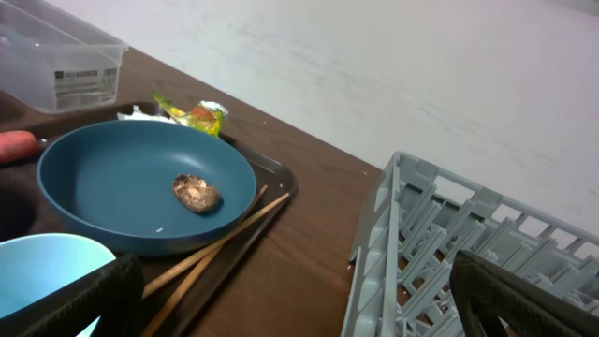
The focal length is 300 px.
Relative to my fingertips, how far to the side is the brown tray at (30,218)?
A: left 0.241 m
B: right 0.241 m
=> A
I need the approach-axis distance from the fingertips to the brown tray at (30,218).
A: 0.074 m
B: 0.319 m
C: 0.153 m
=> C
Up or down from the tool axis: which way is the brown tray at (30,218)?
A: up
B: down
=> B
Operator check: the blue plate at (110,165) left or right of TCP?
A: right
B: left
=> B
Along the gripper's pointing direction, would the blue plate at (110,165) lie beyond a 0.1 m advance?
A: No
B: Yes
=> B
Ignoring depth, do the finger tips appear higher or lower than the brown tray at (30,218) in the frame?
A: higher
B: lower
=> B
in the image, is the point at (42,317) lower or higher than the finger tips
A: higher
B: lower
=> B
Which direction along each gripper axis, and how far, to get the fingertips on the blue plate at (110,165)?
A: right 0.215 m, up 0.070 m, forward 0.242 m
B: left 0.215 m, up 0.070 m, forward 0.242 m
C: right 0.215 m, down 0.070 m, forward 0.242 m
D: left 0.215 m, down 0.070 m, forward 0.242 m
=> D
